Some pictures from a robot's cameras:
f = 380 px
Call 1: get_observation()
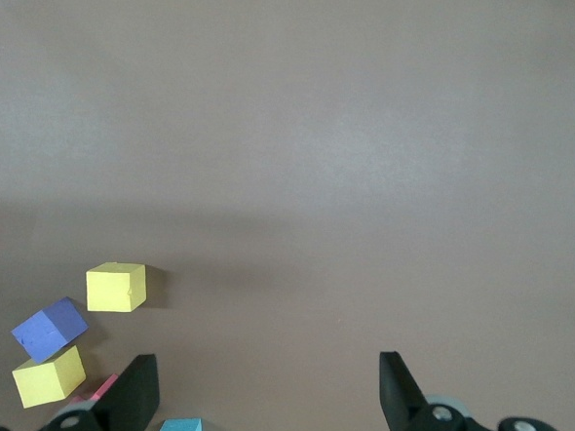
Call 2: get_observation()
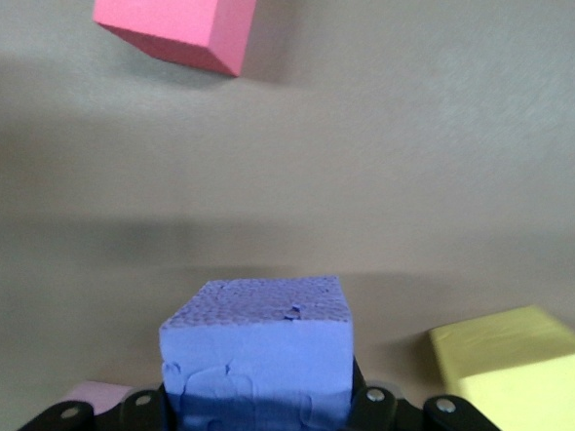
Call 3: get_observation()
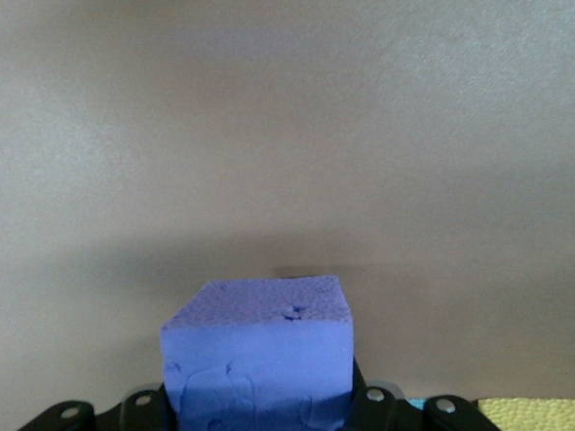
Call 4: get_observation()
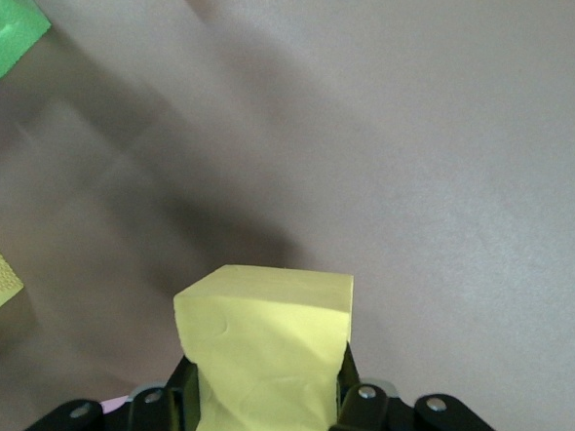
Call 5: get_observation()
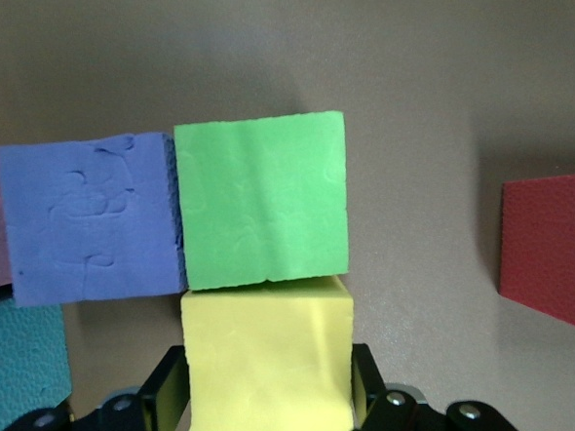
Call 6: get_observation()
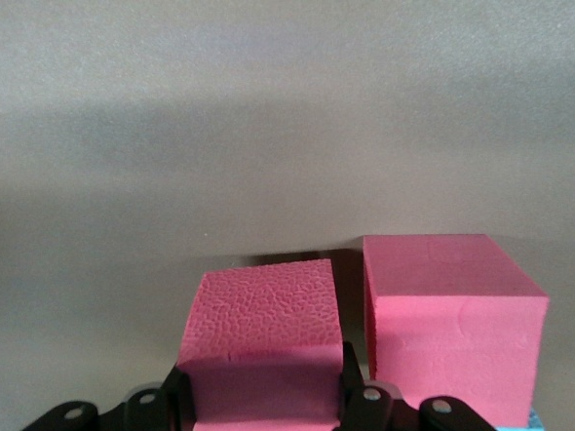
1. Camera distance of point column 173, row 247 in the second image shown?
25.9 cm
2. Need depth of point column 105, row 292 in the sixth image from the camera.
22.3 cm
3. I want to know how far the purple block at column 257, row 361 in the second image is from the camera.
11.4 cm
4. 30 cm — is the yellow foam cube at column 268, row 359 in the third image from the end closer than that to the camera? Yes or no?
yes
